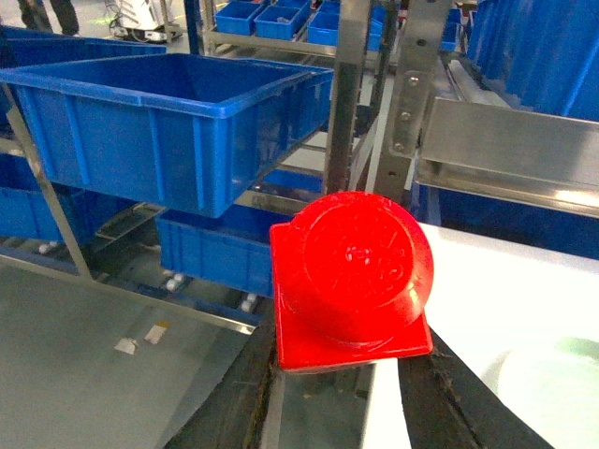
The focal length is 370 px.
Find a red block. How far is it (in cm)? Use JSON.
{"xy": [352, 277], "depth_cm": 6.6}
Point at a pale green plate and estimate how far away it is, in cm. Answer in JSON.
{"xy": [551, 383], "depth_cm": 33.5}
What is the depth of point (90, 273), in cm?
100.4
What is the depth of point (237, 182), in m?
0.603
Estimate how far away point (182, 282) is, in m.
1.060
